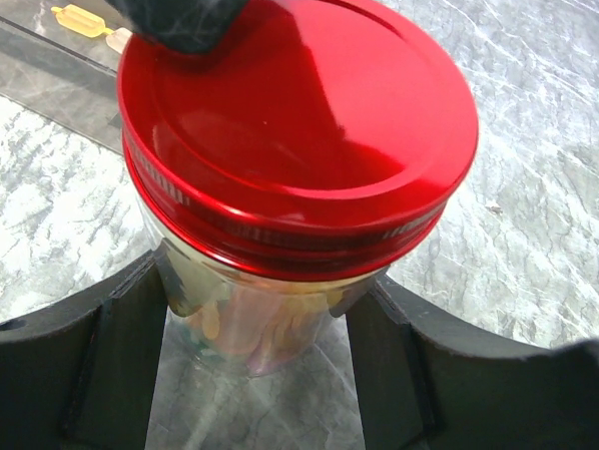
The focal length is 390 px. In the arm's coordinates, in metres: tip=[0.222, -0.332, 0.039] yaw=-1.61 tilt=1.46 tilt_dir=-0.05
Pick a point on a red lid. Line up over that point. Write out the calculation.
Red lid: pixel (298, 119)
Where the gripper would land: (261, 258)
Offset right in the image: about -0.002 m
Offset up in the image: about -0.017 m (measured in the arm's xy plane; from this camera angle, the point appears above the landing spot)
Image right, in the arm's axes = (cos(yaw), sin(yaw)) = (cos(-1.61), sin(-1.61)) = (-0.039, -0.999)
Image up, in the arm's axes = (-sin(yaw), cos(yaw)) = (0.999, -0.039)
Move = offset right * image right + offset up * image up = -0.002 * (-0.039, -0.999) + (-0.017) * (0.999, -0.039) = (-0.017, 0.003) m
New position = tip + move = (0.222, -0.332) + (-0.017, 0.003) = (0.205, -0.329) m
Length of the move = sqrt((-0.017)^2 + 0.003^2) = 0.017 m
Lined up already (within 0.02 m)? 0.017 < 0.02, so yes
